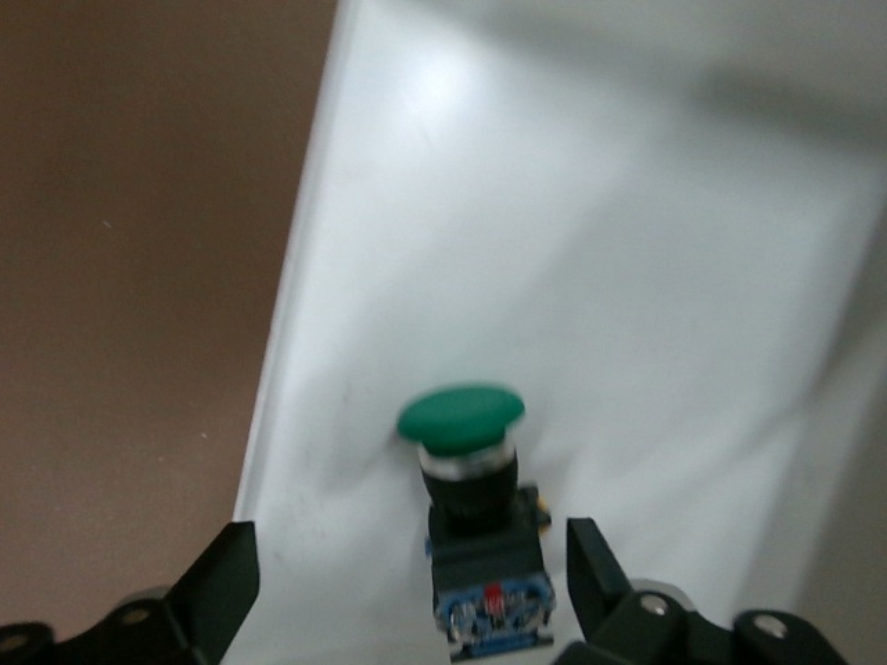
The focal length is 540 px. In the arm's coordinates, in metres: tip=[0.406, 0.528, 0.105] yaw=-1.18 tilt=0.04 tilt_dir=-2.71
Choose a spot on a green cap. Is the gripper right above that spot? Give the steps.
Green cap: at (463, 419)
Going straight down, the gripper lands at: (418, 463)
Offset right in the picture ≈ 0.018 m
Offset up in the picture ≈ 0.018 m
Picture right, in the arm's axes = (cos(yaw), sin(yaw)) = (cos(-1.18), sin(-1.18)) = (0.381, -0.925)
Picture up, in the arm's axes = (-sin(yaw), cos(yaw)) = (0.925, 0.381)
Move = offset right · picture right + offset up · picture up = 0.018 · (0.381, -0.925) + 0.018 · (0.925, 0.381) = (0.024, -0.010) m
Target = tip + move = (0.406, 0.528) + (0.024, -0.010) = (0.430, 0.518) m
Length of the move = √(0.024² + (-0.010)²) = 0.026 m
Lined up (within 0.02 m)? 0.026 ≥ 0.02, so no
